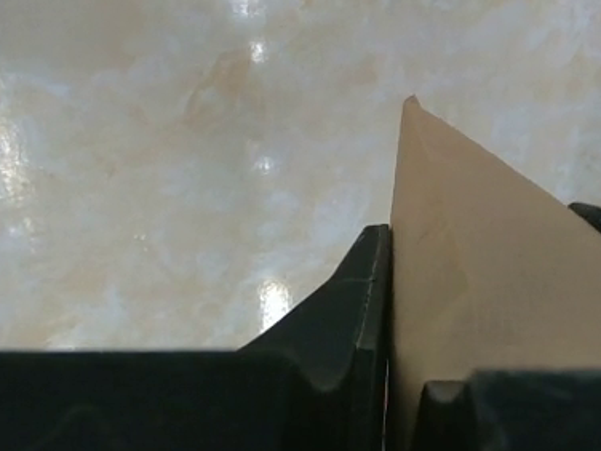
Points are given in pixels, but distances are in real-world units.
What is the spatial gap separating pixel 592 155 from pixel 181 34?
281mm

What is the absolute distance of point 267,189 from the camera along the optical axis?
0.295 m

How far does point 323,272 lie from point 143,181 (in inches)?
4.34

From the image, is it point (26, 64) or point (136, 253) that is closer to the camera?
point (26, 64)

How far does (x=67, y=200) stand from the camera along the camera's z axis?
0.258 meters

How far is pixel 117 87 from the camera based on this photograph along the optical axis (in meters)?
0.245

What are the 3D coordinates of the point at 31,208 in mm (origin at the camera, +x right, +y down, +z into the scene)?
(-102, -7, 254)

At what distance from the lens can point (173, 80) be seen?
252 mm

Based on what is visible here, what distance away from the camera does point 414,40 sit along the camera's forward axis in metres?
0.291

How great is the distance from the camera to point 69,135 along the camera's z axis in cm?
24.6

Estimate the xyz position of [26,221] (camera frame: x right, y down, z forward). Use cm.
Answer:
(-10.4, -0.2, 25.5)

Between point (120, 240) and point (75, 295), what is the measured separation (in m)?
0.029

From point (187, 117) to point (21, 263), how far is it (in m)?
0.086

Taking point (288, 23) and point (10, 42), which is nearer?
point (10, 42)

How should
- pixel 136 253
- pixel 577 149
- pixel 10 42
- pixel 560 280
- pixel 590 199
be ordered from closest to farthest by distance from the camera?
pixel 560 280
pixel 10 42
pixel 136 253
pixel 577 149
pixel 590 199

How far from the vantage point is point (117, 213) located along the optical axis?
0.269m

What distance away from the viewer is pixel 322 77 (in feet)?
0.917

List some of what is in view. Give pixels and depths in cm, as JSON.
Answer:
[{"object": "filter", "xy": [504, 263], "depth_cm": 11.2}]
